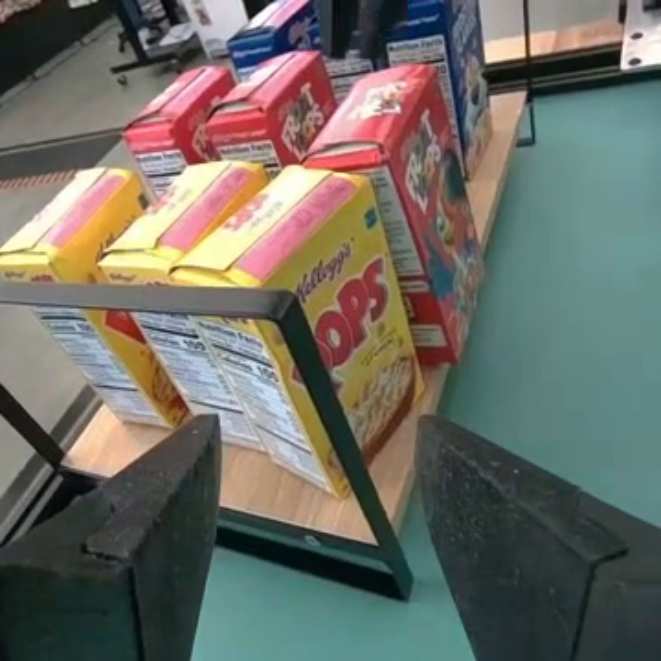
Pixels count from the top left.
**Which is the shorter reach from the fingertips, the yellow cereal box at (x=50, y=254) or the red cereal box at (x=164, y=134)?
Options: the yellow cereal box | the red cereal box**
the yellow cereal box

